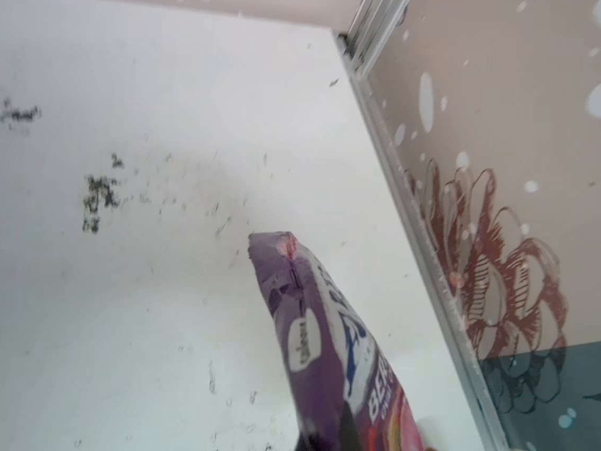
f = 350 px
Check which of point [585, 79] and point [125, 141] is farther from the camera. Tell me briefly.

Point [125, 141], it's more distant.

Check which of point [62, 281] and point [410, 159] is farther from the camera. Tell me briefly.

Point [410, 159], it's more distant.

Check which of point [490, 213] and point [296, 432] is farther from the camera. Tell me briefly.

Point [490, 213], it's more distant.

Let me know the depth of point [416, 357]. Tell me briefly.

Roughly 327 millimetres.

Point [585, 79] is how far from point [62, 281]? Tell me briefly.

Close to 409 millimetres.

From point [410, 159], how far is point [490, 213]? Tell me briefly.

The distance is about 139 millimetres.

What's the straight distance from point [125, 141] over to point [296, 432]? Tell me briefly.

roughly 268 millimetres

